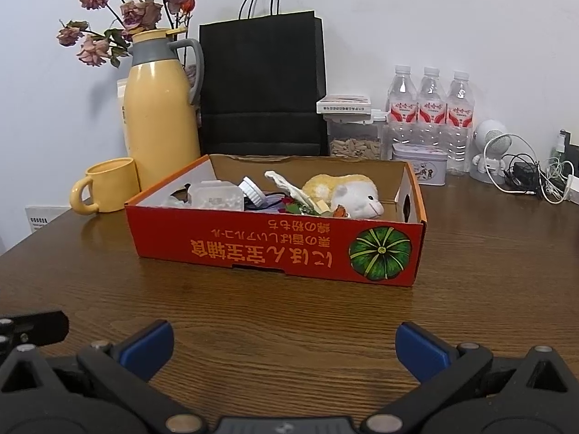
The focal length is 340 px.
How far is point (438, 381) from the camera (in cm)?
7.0
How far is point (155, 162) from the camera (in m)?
0.58
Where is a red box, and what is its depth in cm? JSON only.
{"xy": [380, 250], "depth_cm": 31.3}
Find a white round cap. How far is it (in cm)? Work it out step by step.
Location: (248, 186)
Edges: (242, 181), (264, 204)
Apparent size = √((264 − 242)² + (204 − 181)²) = 32 px
Physical size ≈ 4.0 cm
Distance from the camera = focal length × physical size / apparent size = 340 × 4.0 / 32 = 42.5 cm
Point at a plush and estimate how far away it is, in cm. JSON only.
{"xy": [355, 192], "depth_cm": 39.0}
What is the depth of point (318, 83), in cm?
59.4
